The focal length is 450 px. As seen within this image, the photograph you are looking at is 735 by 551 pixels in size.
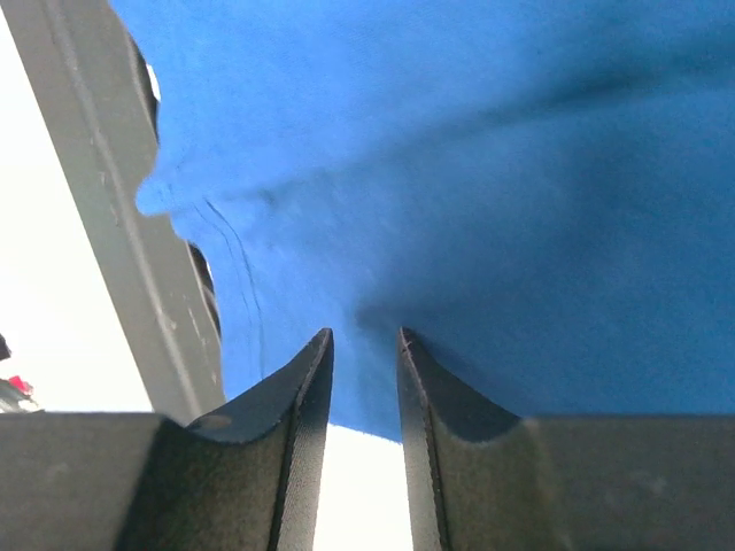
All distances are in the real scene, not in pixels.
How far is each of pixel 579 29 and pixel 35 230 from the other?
42.2 cm

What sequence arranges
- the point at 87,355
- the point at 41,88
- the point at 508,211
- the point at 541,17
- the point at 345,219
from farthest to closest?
the point at 87,355
the point at 41,88
the point at 345,219
the point at 508,211
the point at 541,17

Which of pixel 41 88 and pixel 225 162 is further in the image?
pixel 41 88

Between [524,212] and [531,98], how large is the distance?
0.094 feet

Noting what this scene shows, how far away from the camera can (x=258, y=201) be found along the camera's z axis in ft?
0.553

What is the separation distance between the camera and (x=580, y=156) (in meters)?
0.107

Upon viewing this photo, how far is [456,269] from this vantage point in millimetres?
134

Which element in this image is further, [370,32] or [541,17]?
[370,32]

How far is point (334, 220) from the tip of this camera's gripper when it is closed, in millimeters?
40

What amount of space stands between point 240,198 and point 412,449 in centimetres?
11.7

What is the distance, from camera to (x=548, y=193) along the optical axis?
0.377 feet

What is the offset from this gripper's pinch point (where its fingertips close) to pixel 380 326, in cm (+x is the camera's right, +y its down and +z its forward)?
(0.6, -0.3, 0.5)

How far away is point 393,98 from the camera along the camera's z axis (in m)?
0.127

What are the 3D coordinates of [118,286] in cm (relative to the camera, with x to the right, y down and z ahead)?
(-16.5, 0.4, 29.7)

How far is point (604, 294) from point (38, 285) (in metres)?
0.475

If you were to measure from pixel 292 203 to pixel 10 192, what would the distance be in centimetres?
35.4

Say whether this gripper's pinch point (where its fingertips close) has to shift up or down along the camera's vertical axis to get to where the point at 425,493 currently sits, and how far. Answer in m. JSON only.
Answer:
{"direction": "down", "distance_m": 0.017}

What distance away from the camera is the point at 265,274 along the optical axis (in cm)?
18.0

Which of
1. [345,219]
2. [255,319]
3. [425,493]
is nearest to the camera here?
[425,493]

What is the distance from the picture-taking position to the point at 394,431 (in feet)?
0.564

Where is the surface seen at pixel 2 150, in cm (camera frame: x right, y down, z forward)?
(-29.1, -10.3, 35.5)

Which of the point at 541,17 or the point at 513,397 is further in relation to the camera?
the point at 513,397

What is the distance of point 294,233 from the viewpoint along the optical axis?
0.164 meters

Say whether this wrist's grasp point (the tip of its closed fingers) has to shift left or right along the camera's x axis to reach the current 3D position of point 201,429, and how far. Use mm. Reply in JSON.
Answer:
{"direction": "left", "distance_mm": 25}

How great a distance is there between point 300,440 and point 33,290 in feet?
1.546

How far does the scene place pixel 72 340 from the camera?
0.407 meters

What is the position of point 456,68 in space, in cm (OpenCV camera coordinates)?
(2.3, -5.4, 11.4)
